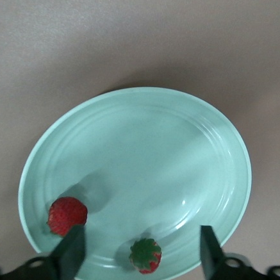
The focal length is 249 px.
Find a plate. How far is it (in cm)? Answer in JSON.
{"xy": [137, 145], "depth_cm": 21.5}
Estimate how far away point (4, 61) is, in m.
0.175
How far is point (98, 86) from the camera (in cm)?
19.5
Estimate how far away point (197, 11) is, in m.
0.190
